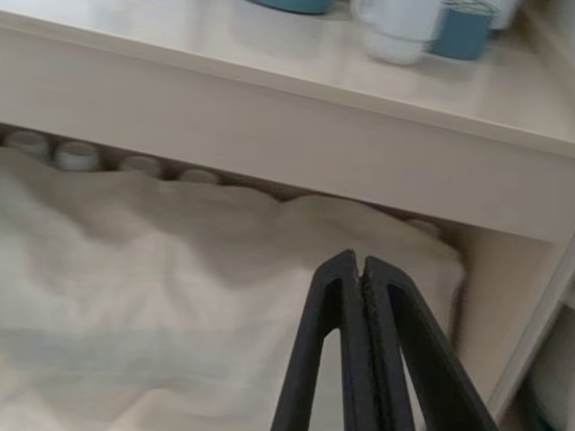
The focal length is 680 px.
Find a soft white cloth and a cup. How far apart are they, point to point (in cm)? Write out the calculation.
Soft white cloth: at (122, 278), depth ≈ 85.6 cm
Cup: at (396, 2), depth ≈ 64.5 cm
Offset in the image plane ≈ 40.7 cm
Depth offset = 85.6 − 64.5 = 21.1 cm
Straight-line distance = √(offset in the image plane² + depth offset²) = √(40.7² + 21.1²) = 45.8 cm
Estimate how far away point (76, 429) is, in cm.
86.1
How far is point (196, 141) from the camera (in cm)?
63.4
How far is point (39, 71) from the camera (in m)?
0.601
